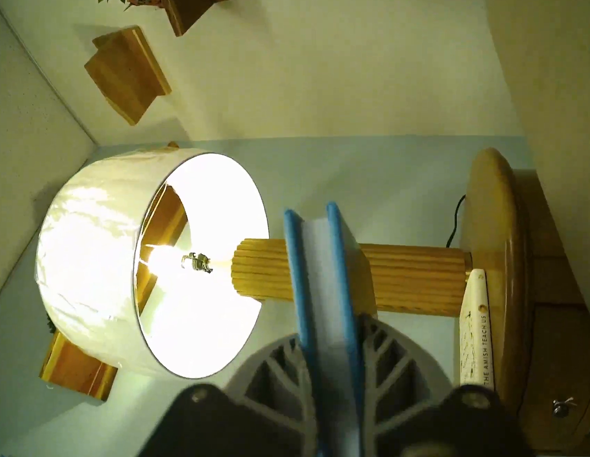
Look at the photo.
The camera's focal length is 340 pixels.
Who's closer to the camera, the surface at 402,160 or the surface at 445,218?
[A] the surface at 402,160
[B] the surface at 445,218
B
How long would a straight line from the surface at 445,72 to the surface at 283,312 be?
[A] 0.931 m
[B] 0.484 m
A
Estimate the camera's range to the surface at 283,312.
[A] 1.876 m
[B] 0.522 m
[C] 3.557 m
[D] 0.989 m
D
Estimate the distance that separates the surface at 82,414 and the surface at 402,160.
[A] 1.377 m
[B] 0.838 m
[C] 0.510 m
A
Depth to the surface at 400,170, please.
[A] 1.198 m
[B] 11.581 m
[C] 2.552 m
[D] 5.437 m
A
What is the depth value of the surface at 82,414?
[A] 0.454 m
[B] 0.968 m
B
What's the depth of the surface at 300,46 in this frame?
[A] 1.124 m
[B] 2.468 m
A
